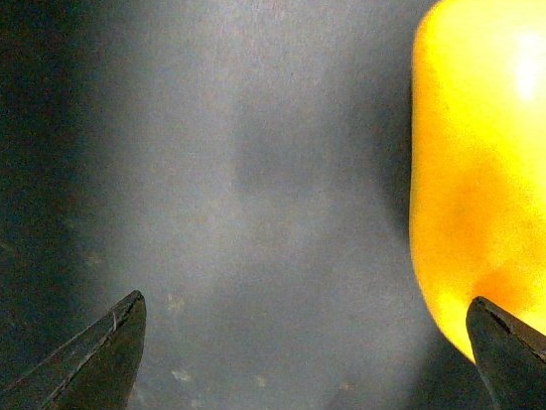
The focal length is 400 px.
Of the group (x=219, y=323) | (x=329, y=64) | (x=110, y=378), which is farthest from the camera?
(x=219, y=323)

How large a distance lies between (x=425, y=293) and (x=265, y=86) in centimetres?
9.2

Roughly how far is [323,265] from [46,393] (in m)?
0.119

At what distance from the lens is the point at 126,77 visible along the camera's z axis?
157 mm

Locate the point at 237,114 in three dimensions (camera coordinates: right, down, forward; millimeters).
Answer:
(-14, -35, 155)

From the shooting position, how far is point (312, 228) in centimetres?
16.4

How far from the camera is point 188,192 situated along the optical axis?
0.166 metres

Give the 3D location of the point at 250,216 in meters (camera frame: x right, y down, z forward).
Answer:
(-0.009, 0.005, 0.166)

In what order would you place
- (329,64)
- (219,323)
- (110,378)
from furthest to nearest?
(219,323), (329,64), (110,378)

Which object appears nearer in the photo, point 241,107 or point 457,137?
point 457,137

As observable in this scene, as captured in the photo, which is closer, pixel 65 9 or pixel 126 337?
pixel 126 337

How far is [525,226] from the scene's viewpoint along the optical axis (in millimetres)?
93

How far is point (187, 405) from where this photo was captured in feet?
0.645

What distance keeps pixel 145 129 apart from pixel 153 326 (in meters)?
0.093

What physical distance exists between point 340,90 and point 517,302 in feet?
0.298

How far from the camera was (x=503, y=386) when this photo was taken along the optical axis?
85mm

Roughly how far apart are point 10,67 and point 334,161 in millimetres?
137

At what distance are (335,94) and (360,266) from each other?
2.77 inches

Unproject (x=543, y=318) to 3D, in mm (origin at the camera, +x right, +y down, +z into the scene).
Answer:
(68, 28, 96)

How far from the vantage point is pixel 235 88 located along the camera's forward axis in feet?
0.500

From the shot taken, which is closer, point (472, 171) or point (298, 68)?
point (472, 171)

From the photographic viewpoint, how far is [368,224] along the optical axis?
0.522 feet

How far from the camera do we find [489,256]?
0.328 feet
